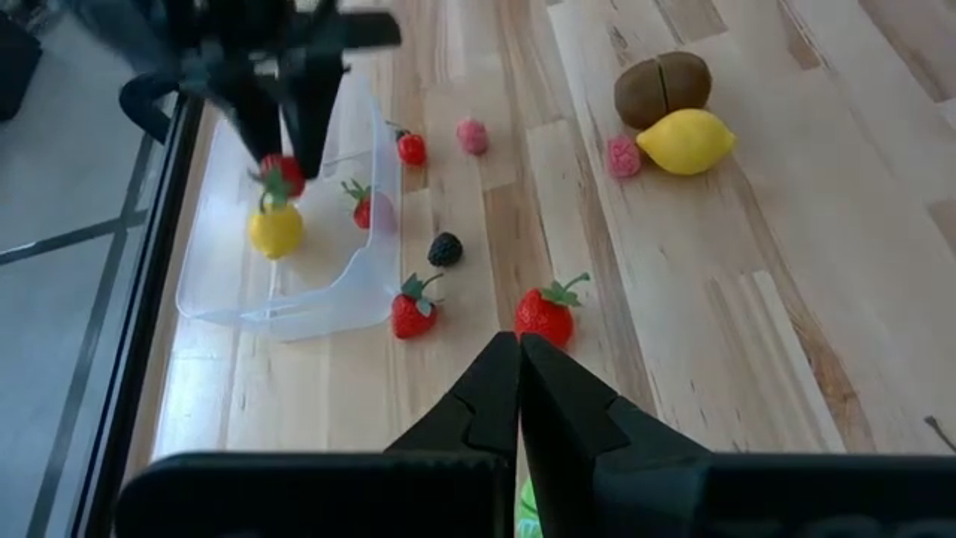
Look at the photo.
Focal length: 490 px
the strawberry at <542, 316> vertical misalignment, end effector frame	3in down
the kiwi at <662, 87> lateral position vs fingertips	4in to the right
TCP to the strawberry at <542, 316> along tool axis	7in
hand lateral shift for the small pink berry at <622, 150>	3in to the right
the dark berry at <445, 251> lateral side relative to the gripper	left
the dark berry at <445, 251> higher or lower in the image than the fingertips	higher
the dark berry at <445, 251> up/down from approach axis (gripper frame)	2in down
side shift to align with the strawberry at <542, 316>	1in to the right
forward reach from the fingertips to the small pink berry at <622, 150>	10in
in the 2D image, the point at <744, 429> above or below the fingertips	below
